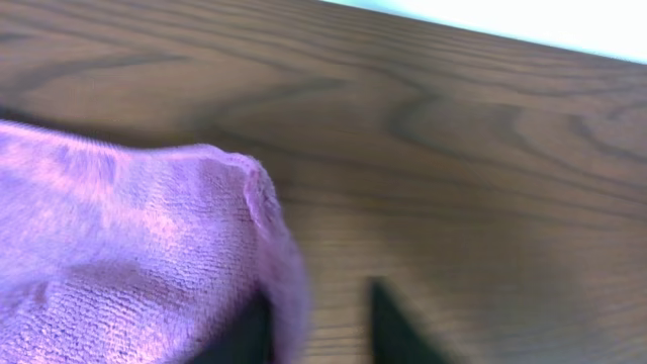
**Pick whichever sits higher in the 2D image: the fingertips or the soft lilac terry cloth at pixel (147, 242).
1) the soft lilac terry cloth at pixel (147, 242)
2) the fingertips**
1

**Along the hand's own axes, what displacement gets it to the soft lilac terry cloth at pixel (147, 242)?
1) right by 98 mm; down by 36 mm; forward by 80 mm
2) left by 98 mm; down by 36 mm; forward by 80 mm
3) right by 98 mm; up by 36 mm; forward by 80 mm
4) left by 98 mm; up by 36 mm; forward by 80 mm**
2

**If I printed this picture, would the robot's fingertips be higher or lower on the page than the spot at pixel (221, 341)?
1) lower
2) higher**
2

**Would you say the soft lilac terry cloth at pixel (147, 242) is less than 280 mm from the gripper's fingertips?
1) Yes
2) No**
1

